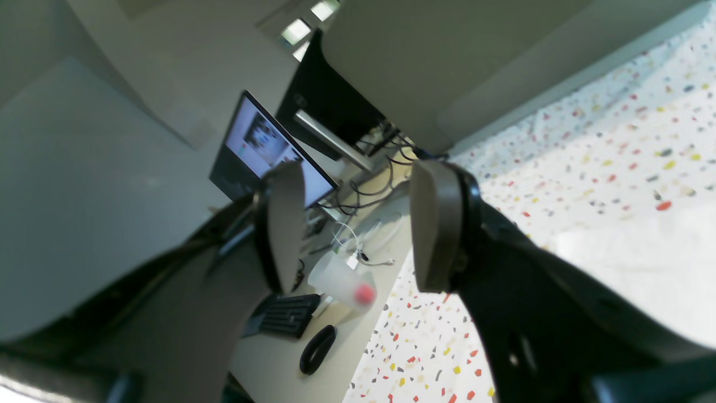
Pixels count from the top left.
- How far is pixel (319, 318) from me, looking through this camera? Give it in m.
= 0.827
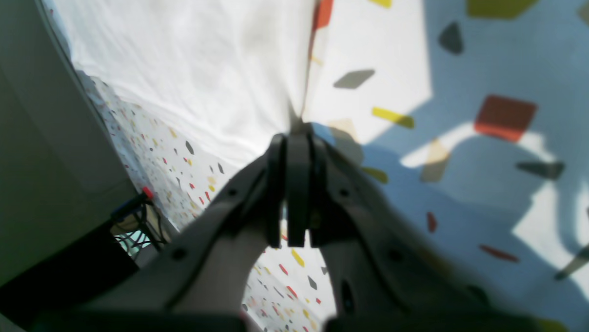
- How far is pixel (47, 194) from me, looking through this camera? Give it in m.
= 0.609
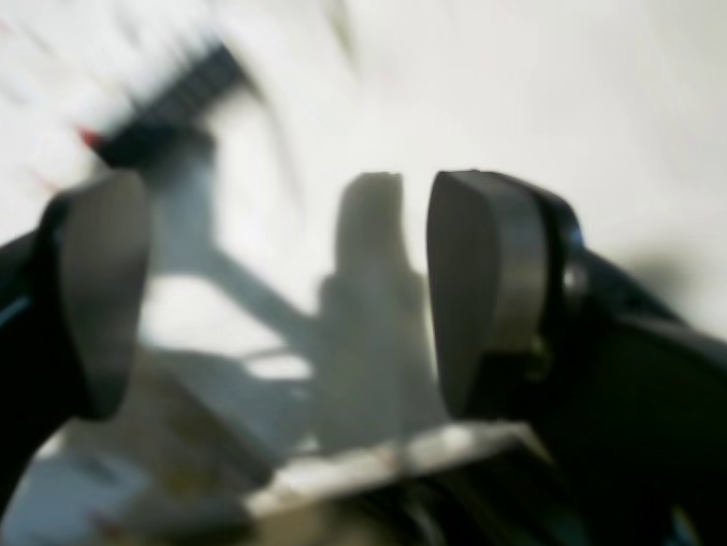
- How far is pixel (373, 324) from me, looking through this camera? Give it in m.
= 0.199
